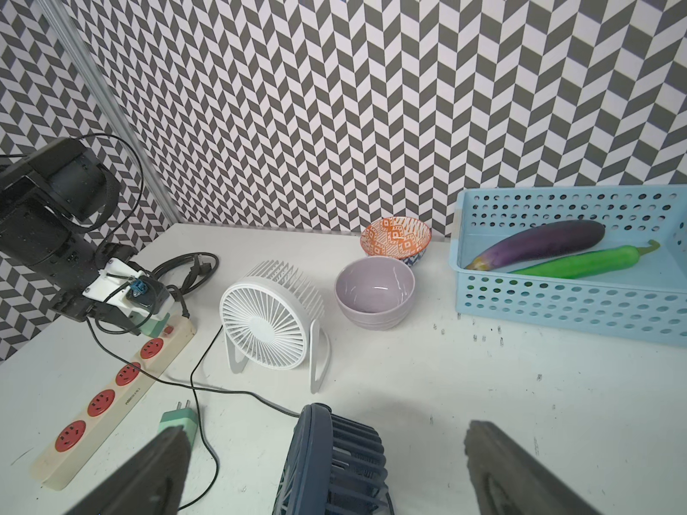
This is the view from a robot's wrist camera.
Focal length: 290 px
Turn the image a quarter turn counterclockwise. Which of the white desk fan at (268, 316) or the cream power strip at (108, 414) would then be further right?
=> the cream power strip
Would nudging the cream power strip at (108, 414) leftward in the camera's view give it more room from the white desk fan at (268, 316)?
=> yes
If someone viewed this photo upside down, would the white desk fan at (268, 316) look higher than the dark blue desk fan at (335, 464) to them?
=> no
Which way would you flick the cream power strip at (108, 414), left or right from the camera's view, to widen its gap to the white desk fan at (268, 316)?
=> left
